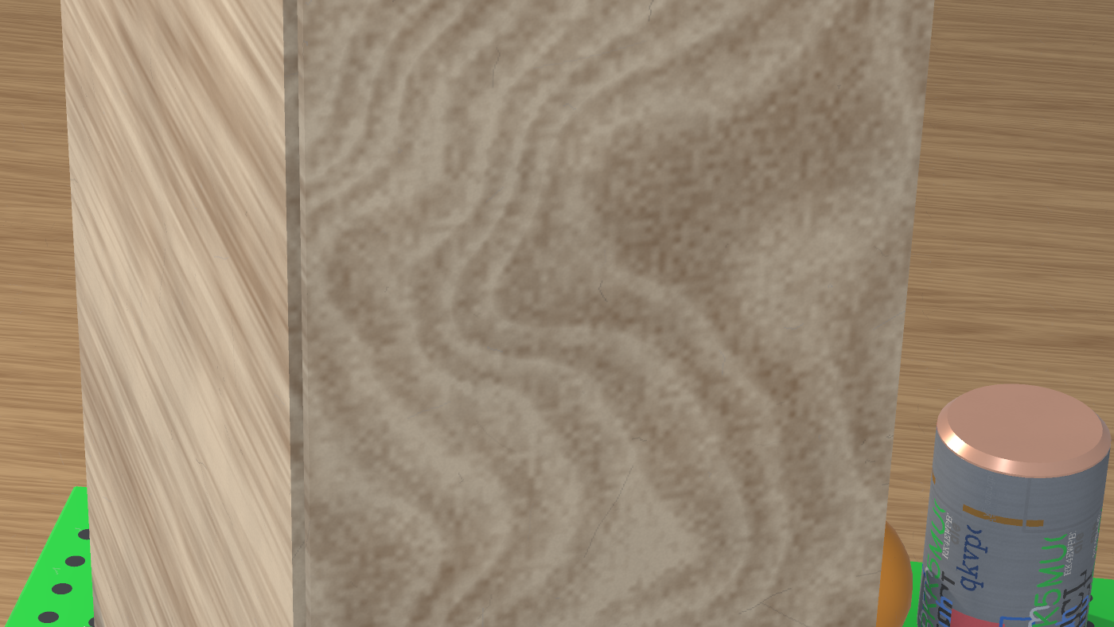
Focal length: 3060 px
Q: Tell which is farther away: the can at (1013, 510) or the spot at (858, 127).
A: the can at (1013, 510)
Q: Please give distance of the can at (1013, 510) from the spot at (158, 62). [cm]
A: roughly 53 cm
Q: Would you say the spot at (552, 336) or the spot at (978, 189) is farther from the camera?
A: the spot at (978, 189)
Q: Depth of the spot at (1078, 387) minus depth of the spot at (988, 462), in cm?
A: roughly 208 cm
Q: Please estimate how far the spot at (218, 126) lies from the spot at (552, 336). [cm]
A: roughly 11 cm
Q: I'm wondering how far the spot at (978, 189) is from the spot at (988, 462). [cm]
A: roughly 254 cm
